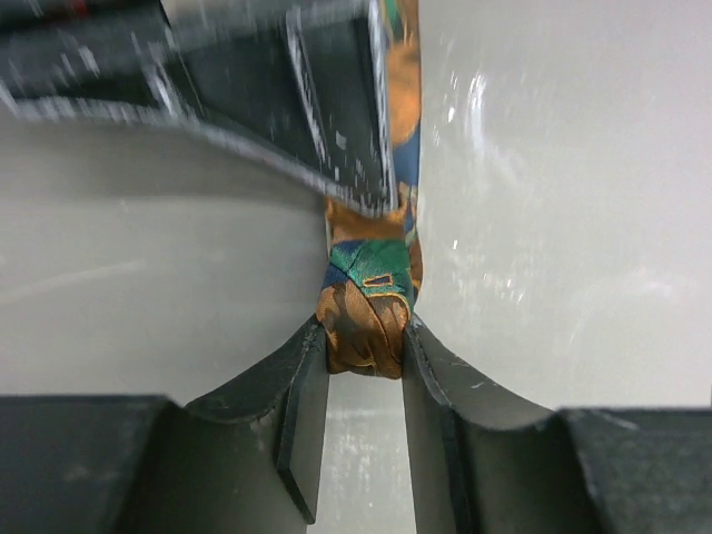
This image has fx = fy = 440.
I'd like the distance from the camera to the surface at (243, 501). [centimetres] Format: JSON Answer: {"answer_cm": 5.6}
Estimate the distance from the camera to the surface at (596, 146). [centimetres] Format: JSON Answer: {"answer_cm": 19.0}
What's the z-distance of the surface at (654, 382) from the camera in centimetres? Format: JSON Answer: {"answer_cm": 20.5}
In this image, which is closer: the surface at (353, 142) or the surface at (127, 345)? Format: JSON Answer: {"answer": "surface at (353, 142)"}
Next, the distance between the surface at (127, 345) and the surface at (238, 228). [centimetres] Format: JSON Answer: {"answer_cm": 6.8}
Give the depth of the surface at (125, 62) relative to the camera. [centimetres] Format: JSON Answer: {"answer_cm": 11.0}
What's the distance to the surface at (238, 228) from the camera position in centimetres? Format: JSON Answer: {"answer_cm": 18.0}
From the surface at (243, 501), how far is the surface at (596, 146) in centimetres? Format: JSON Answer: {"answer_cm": 19.8}
